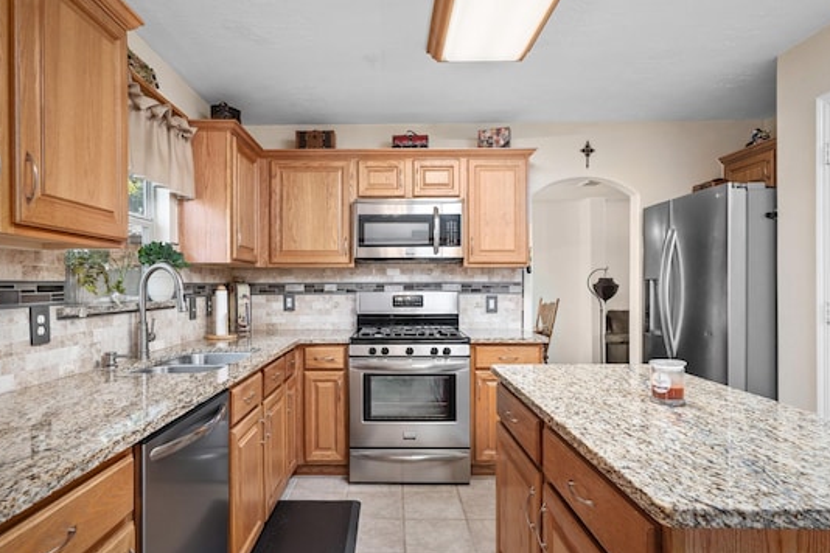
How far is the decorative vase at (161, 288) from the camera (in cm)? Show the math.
Edge pixels: (161, 269), (161, 303)
True span ≈ 18.4 cm
Span in pixels = 303 - 269 = 34 px
Focal length ≈ 470 px
Depth = focal length · true span / span in pixels = 470 · 18.4 / 34 = 254.4 cm
